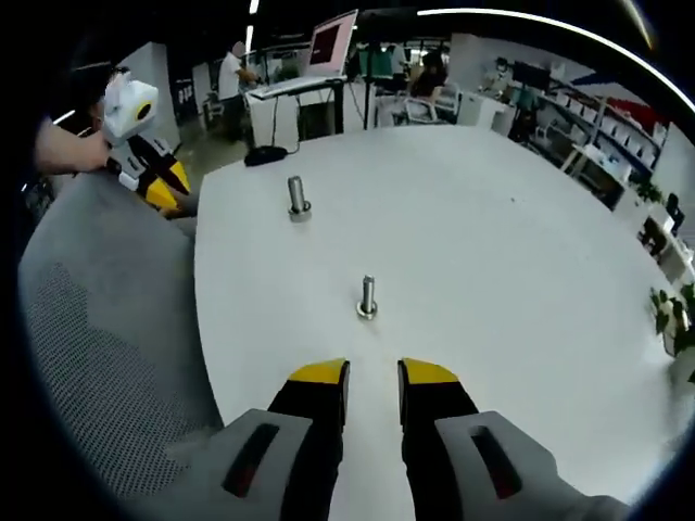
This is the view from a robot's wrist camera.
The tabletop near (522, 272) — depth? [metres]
0.280 m
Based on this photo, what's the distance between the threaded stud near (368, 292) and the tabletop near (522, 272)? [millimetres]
239 mm
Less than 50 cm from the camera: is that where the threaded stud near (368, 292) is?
yep
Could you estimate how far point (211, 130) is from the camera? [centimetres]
371.1 cm
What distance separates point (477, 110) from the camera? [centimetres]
256.4 cm
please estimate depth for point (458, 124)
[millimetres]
2951 mm
